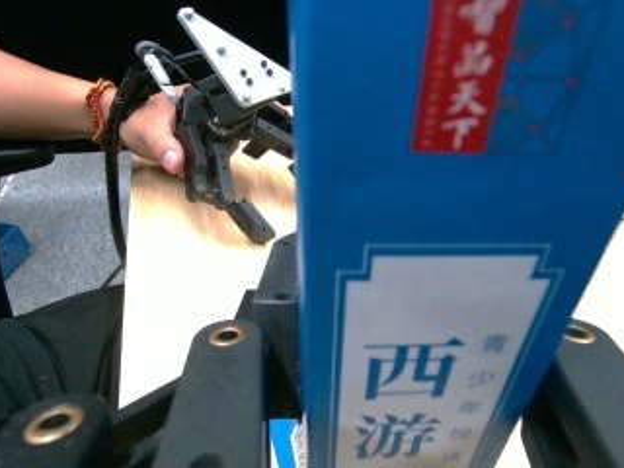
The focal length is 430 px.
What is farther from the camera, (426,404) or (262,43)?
(262,43)

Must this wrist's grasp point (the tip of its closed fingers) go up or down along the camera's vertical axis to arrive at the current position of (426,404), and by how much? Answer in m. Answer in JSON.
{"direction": "down", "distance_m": 0.020}

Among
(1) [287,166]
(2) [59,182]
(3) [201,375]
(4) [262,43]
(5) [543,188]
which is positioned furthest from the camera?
(2) [59,182]

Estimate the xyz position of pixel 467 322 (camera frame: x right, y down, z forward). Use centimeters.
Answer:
(2.1, 1.2, 5.5)

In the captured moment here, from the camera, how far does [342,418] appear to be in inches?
2.65

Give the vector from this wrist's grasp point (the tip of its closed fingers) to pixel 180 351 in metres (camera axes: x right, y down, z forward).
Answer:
(-0.099, 0.068, 0.161)

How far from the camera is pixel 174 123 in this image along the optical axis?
13.45 inches

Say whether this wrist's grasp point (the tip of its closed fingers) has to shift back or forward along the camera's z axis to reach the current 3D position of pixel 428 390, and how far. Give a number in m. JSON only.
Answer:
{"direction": "back", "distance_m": 0.048}

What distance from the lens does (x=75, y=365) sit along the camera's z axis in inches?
12.22

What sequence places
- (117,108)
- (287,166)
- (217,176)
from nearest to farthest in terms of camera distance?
(217,176)
(117,108)
(287,166)

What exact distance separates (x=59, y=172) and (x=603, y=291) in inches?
64.54

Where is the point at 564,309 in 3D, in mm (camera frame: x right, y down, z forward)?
(33, 10, 54)

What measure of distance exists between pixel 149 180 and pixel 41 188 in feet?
4.103

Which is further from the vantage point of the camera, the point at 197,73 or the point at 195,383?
the point at 197,73

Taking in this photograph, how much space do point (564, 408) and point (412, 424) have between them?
23mm

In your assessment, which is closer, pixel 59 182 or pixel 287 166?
pixel 287 166

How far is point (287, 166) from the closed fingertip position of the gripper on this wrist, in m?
0.351

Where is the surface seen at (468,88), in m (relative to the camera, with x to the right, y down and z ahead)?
(0.015, -0.013, 0.038)

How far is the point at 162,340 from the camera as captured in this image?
278 millimetres

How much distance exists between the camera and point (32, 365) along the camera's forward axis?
0.309m

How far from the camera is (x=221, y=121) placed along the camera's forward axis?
1.061ft

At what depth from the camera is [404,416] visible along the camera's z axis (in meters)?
0.067

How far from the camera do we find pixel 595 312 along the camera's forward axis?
0.301 meters

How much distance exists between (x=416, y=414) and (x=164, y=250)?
30.7 centimetres

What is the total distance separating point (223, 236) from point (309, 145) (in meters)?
0.324

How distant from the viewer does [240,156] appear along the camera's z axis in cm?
46.0

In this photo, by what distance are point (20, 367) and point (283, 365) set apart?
0.308 m
